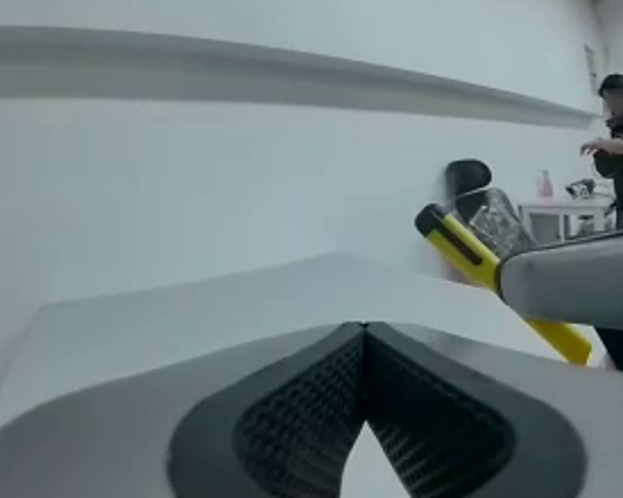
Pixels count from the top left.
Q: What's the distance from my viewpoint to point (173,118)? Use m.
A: 0.934
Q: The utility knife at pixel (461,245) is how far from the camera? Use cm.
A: 14.0
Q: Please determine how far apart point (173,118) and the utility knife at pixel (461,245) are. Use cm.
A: 99.7
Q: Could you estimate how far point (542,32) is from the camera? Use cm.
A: 167.8
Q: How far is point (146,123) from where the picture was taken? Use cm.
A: 90.2
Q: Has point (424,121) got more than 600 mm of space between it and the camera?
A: yes
